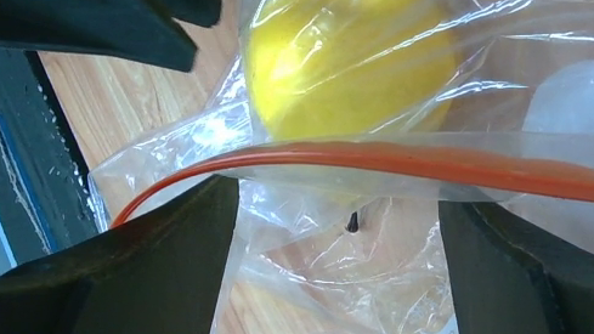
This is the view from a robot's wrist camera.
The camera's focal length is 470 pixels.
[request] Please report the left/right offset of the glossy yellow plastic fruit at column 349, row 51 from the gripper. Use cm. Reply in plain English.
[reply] Taken left-right from the claw, the glossy yellow plastic fruit at column 349, row 51 is located 0.4 cm to the right.
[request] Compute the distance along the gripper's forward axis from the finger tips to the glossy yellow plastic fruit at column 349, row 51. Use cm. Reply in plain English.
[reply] The approach-axis offset between the TCP and the glossy yellow plastic fruit at column 349, row 51 is 3.5 cm.
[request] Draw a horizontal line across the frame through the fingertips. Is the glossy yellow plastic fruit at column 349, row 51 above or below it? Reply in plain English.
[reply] In the frame, the glossy yellow plastic fruit at column 349, row 51 is above the fingertips.
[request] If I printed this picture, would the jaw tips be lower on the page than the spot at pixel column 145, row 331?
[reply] No.
